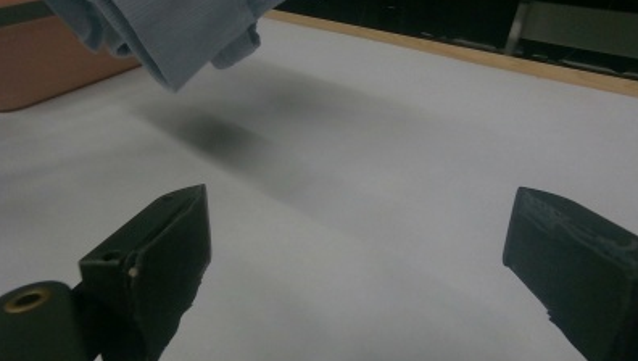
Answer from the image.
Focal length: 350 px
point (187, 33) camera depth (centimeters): 20
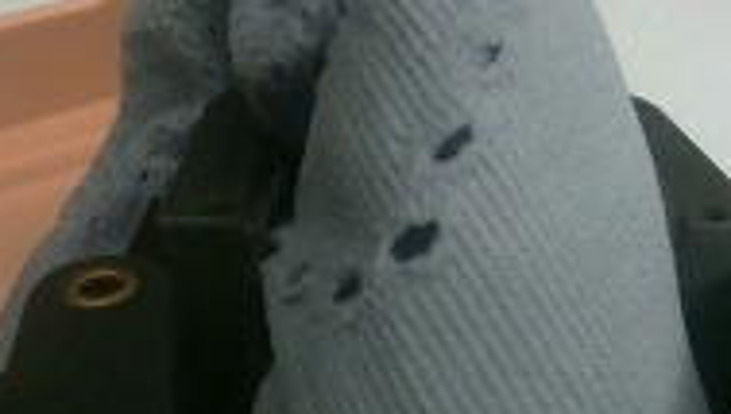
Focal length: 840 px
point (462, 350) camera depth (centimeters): 7
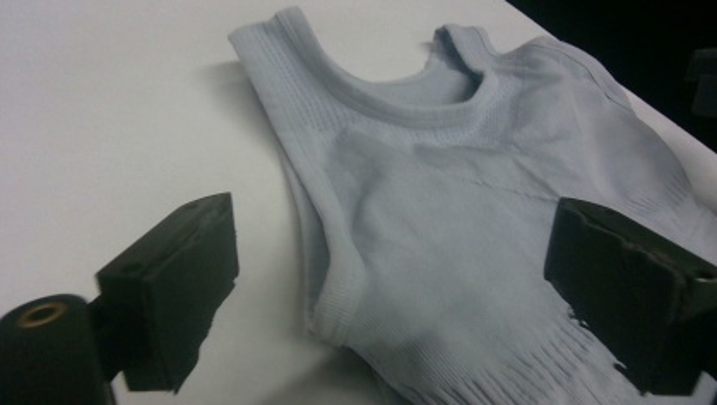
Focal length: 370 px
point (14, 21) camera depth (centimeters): 22
